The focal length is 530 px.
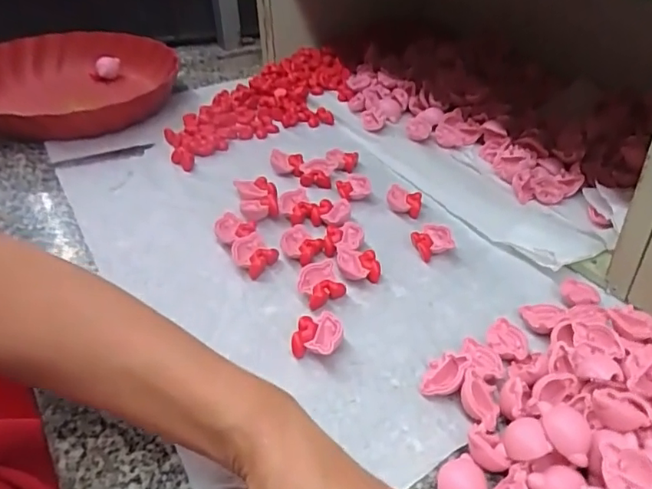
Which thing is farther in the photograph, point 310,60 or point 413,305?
point 310,60

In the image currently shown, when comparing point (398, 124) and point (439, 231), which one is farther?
point (398, 124)

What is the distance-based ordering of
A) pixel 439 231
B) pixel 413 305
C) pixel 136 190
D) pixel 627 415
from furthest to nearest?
pixel 136 190 → pixel 439 231 → pixel 413 305 → pixel 627 415

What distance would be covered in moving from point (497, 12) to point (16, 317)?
23.62 inches

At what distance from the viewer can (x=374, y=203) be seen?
0.522 m

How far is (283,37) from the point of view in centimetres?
102.1

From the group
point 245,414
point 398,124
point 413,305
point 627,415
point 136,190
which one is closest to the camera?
point 245,414

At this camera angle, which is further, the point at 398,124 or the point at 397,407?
the point at 398,124

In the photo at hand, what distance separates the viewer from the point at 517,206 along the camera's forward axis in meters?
0.495

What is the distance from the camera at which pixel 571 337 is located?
1.197ft

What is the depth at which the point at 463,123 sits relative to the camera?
590 millimetres

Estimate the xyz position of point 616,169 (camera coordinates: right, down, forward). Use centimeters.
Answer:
(30.1, -7.8, 51.3)

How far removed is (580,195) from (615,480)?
29.3 cm

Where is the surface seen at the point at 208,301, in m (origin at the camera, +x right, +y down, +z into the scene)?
(-0.089, 0.042, 0.426)

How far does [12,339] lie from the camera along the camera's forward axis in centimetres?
29.9

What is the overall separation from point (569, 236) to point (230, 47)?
2.086ft

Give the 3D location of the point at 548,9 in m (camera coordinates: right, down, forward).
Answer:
(0.278, -0.295, 0.614)

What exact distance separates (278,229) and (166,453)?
0.730ft

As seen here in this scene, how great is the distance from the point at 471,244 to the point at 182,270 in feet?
0.819

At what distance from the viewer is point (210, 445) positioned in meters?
0.271

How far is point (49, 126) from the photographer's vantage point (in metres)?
0.599

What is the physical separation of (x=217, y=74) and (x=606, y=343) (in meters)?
0.659

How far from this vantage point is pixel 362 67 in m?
0.713
